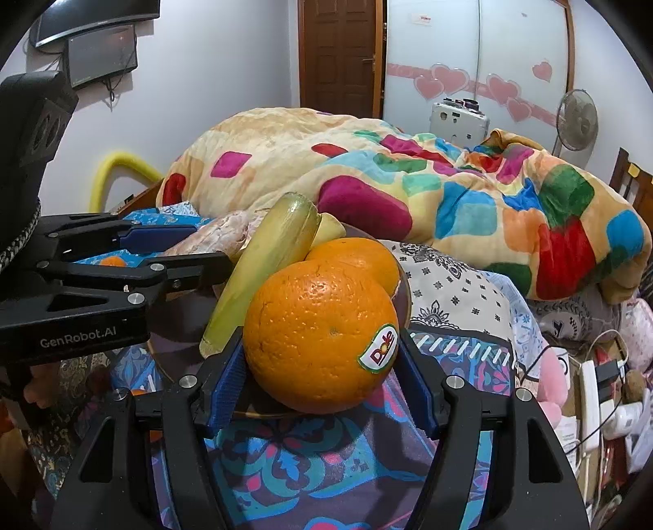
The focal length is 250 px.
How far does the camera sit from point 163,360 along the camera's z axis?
0.404ft

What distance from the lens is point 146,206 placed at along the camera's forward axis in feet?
1.978

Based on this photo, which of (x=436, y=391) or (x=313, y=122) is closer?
(x=436, y=391)

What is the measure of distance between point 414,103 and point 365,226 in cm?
171.6

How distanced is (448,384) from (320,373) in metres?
0.044

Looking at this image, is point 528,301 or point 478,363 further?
point 528,301

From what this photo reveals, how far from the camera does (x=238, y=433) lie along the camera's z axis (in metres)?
0.113

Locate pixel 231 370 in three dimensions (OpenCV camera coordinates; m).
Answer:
(-0.033, 0.037, 0.084)

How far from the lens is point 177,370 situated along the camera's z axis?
0.121m

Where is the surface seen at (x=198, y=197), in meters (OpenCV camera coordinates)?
(-0.285, -0.173, 0.532)

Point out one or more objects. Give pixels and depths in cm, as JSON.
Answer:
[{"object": "orange", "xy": [319, 338], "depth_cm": 8.5}]

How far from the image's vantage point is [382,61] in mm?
1304

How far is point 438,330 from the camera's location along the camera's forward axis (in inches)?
6.47

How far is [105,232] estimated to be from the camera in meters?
0.114

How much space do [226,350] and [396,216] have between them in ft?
1.078

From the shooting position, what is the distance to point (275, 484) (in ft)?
0.306

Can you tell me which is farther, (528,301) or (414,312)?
(528,301)

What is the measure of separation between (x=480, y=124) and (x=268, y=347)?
164.1 cm
